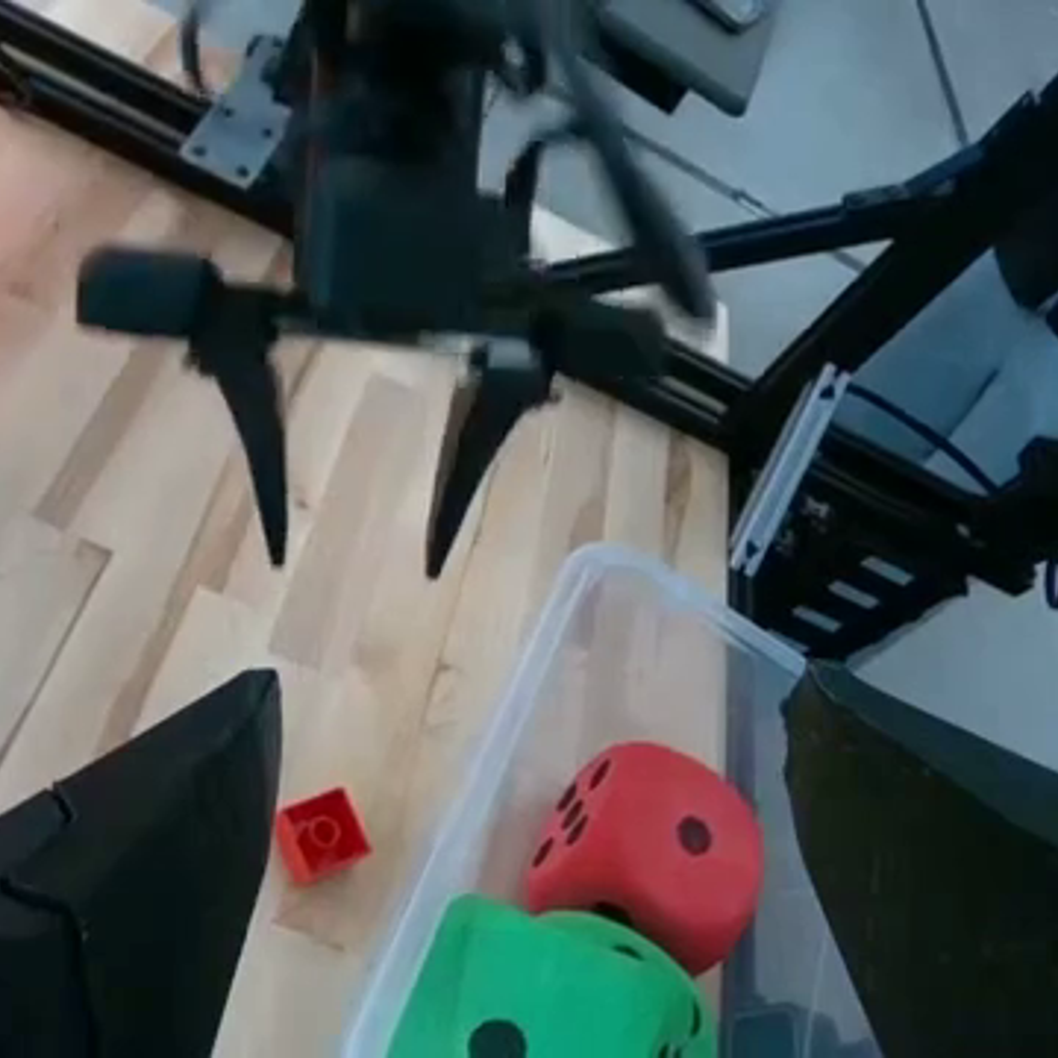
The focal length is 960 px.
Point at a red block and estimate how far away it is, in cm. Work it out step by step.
Location: (324, 839)
Edges: (305, 800), (334, 874)
Apparent size = sqrt((334 - 305)^2 + (874 - 800)^2) = 79 px
Real size: about 3.5 cm
Depth = focal length * real size / apparent size = 960 * 3.5 / 79 = 42.5 cm
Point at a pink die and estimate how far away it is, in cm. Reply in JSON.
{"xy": [650, 847], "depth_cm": 40.8}
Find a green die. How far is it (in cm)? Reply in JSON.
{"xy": [556, 994], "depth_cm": 29.0}
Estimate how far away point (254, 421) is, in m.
0.312
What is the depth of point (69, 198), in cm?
58.3
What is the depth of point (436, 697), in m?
0.501
